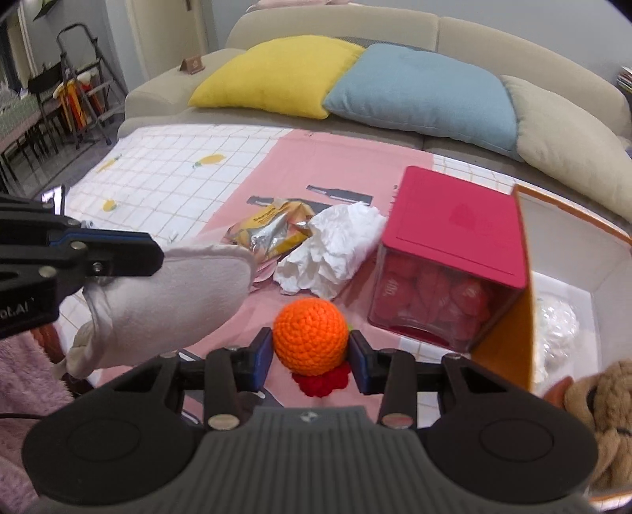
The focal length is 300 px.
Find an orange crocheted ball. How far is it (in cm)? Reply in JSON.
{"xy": [310, 332], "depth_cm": 12.6}
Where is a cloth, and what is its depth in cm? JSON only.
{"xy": [183, 288], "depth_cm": 15.6}
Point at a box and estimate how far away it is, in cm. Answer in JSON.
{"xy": [450, 256], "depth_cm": 19.6}
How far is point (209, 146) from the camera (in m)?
0.559
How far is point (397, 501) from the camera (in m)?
0.034
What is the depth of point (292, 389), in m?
0.256
